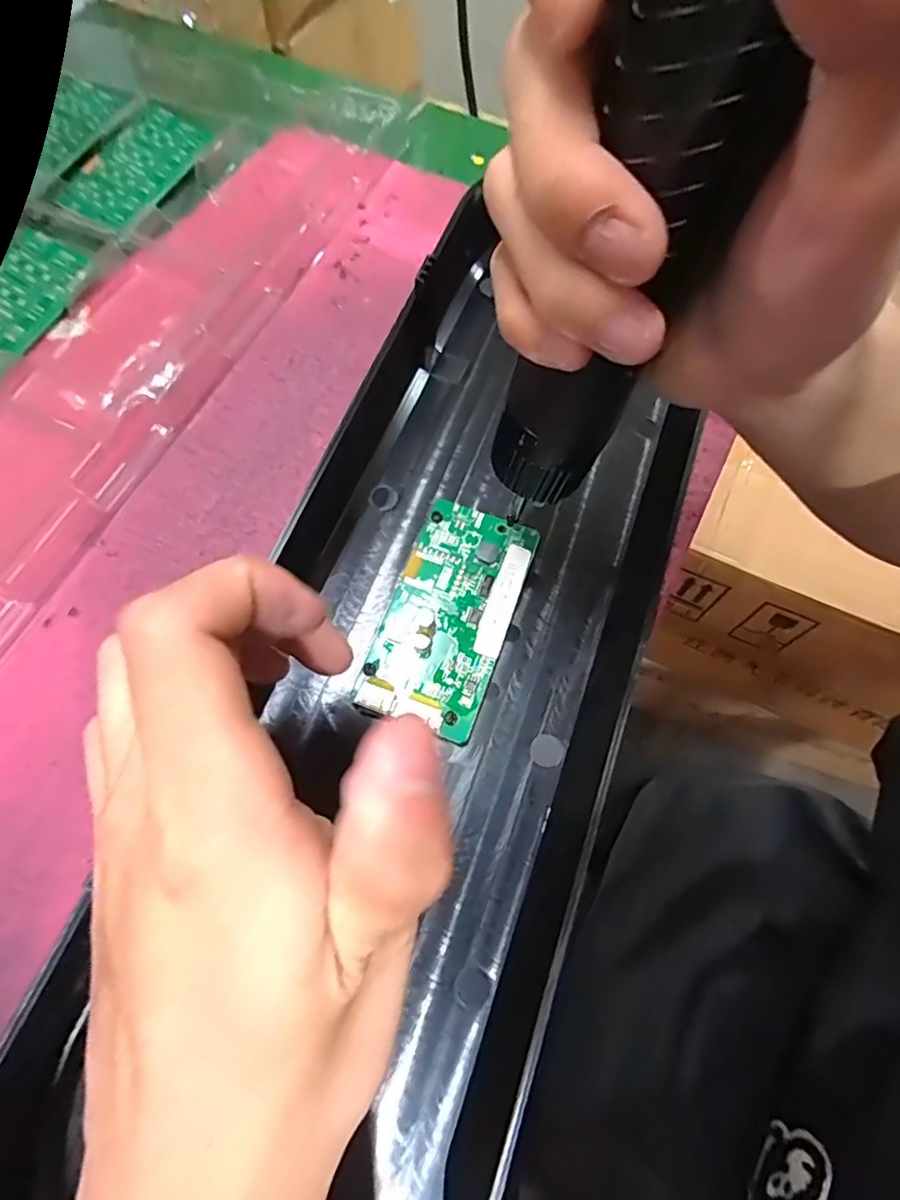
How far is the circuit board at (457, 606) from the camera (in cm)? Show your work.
Edge pixels: (473, 508), (397, 716)
True size ≈ 8.9 cm
Size in the image = √((473 - 397)² + (716 - 508)²) = 221 px
Focal length ≈ 580 px
Distance from the camera = focal length · true size / size in the image = 580 · 8.9 / 221 = 23.4 cm
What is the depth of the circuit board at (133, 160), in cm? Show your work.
Edge pixels: (84, 218), (187, 118)
True size ≈ 8.5 cm
Size in the image = √((187 - 84)² + (218 - 118)²) = 144 px
Distance from the camera = focal length · true size / size in the image = 580 · 8.5 / 144 = 34.2 cm
